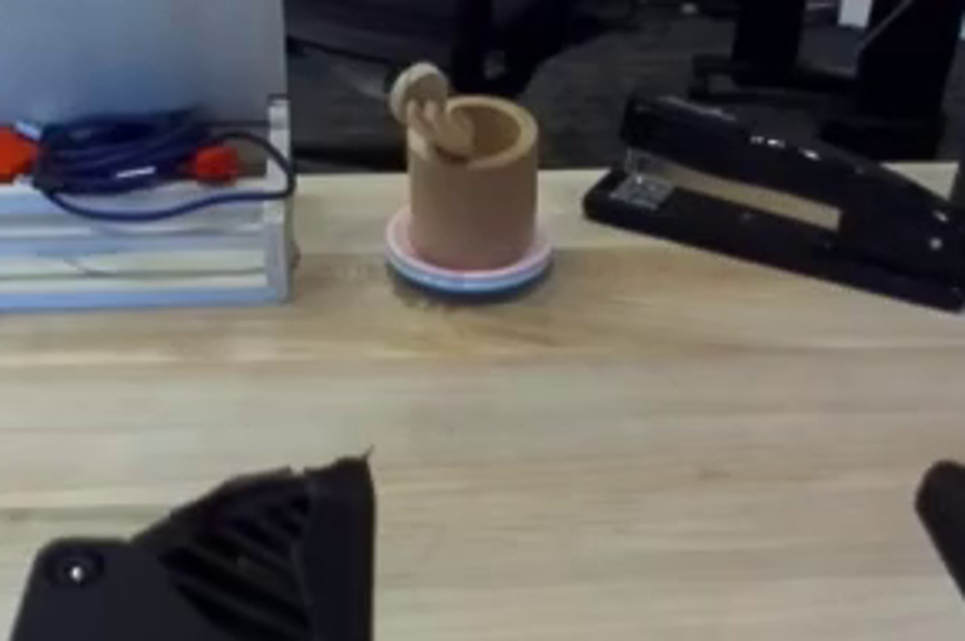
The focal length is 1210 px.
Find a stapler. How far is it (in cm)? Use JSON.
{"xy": [893, 248], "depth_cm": 55.0}
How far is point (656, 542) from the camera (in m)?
0.427
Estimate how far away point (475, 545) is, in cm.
42.6
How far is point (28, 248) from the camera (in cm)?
55.5
